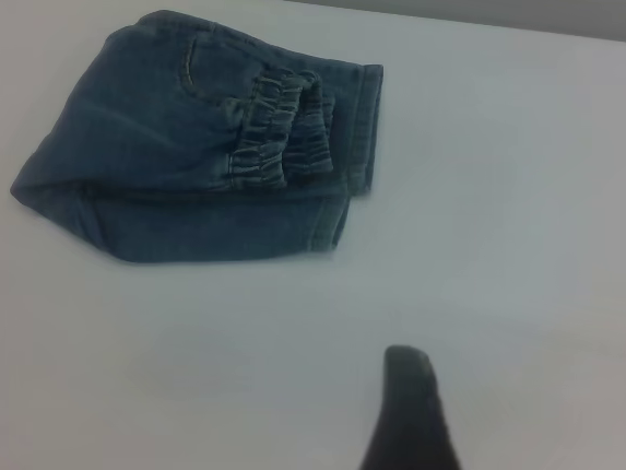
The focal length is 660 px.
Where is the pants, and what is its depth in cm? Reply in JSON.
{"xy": [160, 164], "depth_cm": 54.8}
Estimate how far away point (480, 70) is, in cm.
68.8
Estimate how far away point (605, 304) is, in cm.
51.5
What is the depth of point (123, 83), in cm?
59.3
